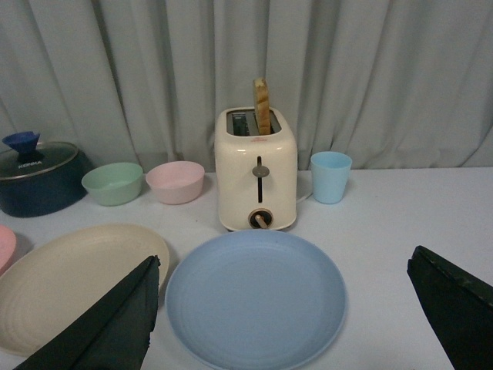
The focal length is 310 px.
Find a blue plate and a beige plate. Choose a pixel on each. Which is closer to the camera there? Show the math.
Blue plate: at (254, 301), depth ≈ 39.9 cm
Beige plate: at (70, 277), depth ≈ 44.2 cm
Depths: 39.9 < 44.2
Closer: blue plate
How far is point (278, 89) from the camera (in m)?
0.59
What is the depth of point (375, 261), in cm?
46.1
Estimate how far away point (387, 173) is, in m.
0.70
